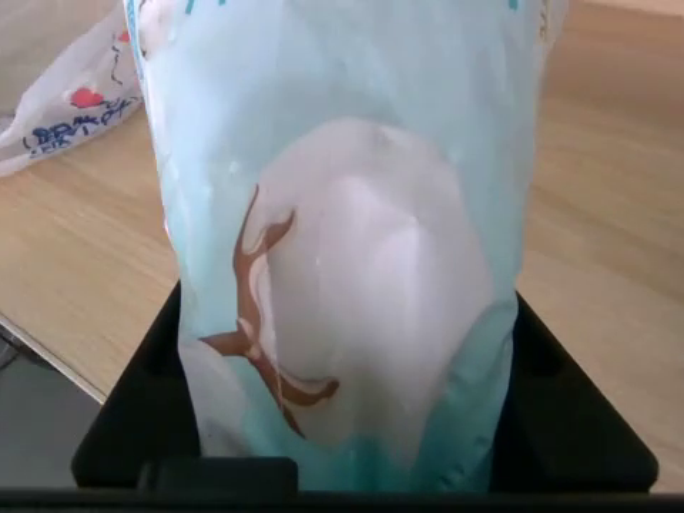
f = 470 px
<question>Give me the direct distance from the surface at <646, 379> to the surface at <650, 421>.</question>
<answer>About 2.0 cm apart.</answer>
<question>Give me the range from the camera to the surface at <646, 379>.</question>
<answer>It's roughly 23.5 cm from the lens.</answer>
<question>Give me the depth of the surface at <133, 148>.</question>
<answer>Somewhere near 33.7 cm.</answer>
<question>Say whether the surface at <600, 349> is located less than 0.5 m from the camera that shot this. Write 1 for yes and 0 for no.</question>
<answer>1</answer>
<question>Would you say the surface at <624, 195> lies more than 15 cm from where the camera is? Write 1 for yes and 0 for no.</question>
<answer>1</answer>
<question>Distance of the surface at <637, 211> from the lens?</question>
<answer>The camera is 28.8 cm from the surface at <637, 211>.</answer>
